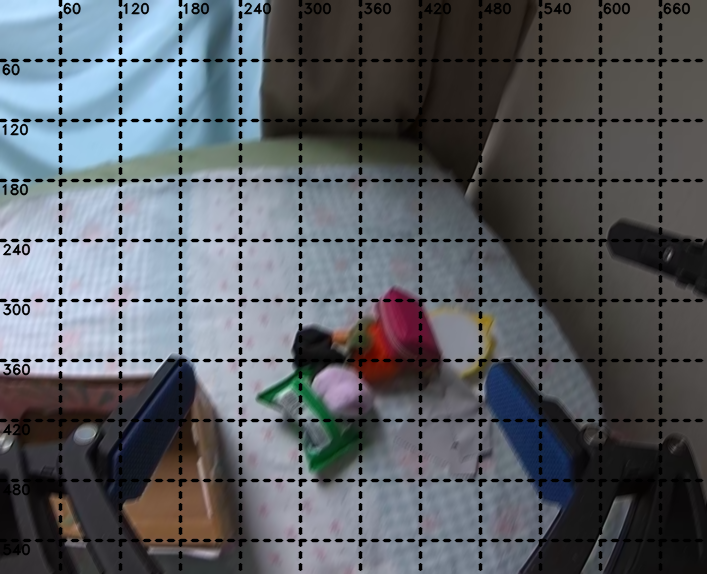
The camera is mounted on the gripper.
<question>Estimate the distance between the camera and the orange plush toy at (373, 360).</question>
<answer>Roughly 15.3 in.</answer>
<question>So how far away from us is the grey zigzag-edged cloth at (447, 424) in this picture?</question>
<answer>Roughly 15.5 in.</answer>
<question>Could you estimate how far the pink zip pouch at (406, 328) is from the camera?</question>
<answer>Roughly 15.5 in.</answer>
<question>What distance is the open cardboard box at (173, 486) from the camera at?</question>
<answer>Roughly 11.9 in.</answer>
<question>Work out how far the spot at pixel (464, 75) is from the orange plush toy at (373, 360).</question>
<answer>Roughly 26.2 in.</answer>
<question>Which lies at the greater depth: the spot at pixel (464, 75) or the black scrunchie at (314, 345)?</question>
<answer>The spot at pixel (464, 75).</answer>
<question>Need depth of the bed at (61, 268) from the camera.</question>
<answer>Roughly 16.9 in.</answer>
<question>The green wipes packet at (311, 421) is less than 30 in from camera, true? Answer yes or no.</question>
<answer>Yes.</answer>
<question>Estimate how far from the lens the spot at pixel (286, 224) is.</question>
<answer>Roughly 21.8 in.</answer>
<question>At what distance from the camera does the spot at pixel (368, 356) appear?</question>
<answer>Roughly 15.4 in.</answer>
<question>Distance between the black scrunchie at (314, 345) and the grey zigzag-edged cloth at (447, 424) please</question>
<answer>Roughly 7.6 in.</answer>
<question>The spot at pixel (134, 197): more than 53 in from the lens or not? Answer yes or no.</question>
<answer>No.</answer>
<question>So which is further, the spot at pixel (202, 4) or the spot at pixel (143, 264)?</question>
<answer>The spot at pixel (202, 4).</answer>
